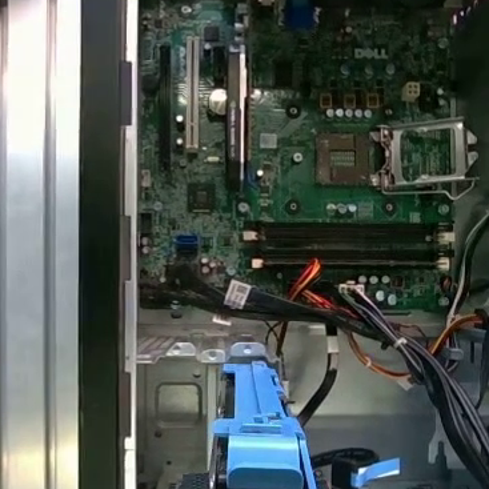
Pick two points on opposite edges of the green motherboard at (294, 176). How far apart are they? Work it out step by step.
Real size ≈ 20.4 cm
Edges: (290, 281), (300, 20)
Apparent size = √((300 - 290)² + (281 - 20)²) = 261 px
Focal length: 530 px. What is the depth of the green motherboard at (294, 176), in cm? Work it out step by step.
Distance from the camera = focal length × real size / apparent size = 530 × 20.4 / 261 = 41.4 cm
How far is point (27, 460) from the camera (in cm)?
42.5
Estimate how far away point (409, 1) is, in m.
0.359
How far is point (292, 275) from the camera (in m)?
0.404
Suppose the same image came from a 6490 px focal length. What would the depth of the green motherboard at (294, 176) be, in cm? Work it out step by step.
Distance from the camera = focal length × real size / apparent size = 6490 × 20.4 / 261 = 507.3 cm
